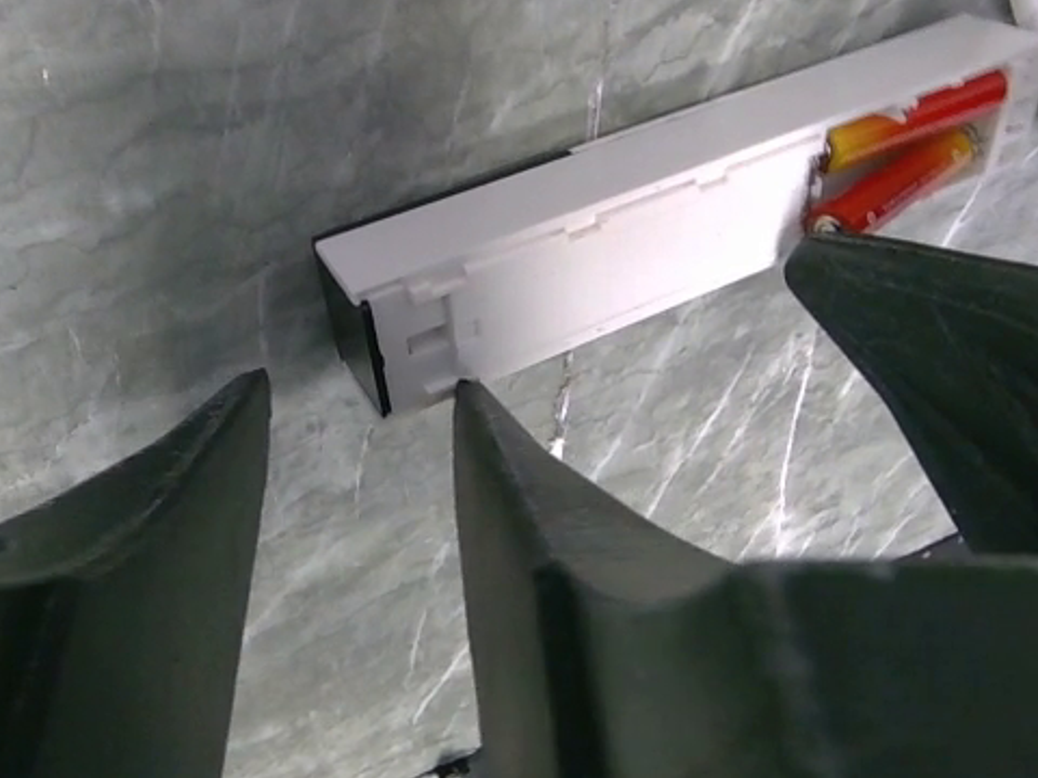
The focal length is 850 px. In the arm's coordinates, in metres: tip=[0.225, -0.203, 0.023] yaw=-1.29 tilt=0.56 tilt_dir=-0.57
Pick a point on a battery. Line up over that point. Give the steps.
Battery: pixel (933, 161)
Where the gripper would land: (361, 395)
Error right in the picture: about 0.116 m
Error up in the picture: about 0.031 m
Picture right, in the arm's axes = (cos(yaw), sin(yaw)) = (cos(-1.29), sin(-1.29)) = (0.277, -0.961)
Picture up, in the arm's axes = (-sin(yaw), cos(yaw)) = (0.961, 0.277)
Move = error right * picture right + error up * picture up = 0.116 * (0.277, -0.961) + 0.031 * (0.961, 0.277) = (0.062, -0.103) m
Goal = tip + move = (0.225, -0.203) + (0.062, -0.103) = (0.287, -0.306) m
Length of the move = sqrt(0.062^2 + (-0.103)^2) = 0.120 m
Lined up before moving (within 0.02 m)? 0.120 >= 0.02, so no
